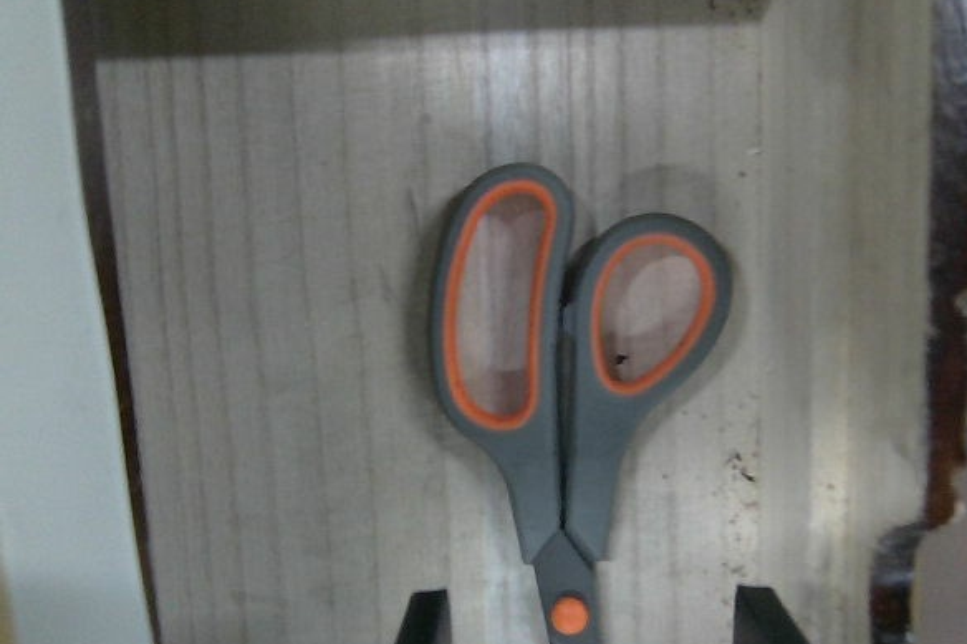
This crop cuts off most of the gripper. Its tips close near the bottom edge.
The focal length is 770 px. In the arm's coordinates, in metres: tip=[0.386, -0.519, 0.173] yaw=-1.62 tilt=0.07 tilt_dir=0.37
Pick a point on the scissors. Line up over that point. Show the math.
Scissors: pixel (565, 409)
Spot straight below the gripper: (582, 553)
Offset right in the picture ≈ -0.004 m
Offset up in the picture ≈ 0.040 m
Picture right, in the arm's axes = (cos(yaw), sin(yaw)) = (cos(-1.62), sin(-1.62)) = (-0.049, -0.999)
Picture up, in the arm's axes = (-sin(yaw), cos(yaw)) = (0.999, -0.049)
Move = offset right * picture right + offset up * picture up = -0.004 * (-0.049, -0.999) + 0.040 * (0.999, -0.049) = (0.040, 0.002) m
New position = tip + move = (0.386, -0.519) + (0.040, 0.002) = (0.426, -0.517) m
Distance to move = sqrt(0.040^2 + 0.002^2) = 0.040 m
Lined up before the move (within 0.02 m)? 0.040 >= 0.02, so no
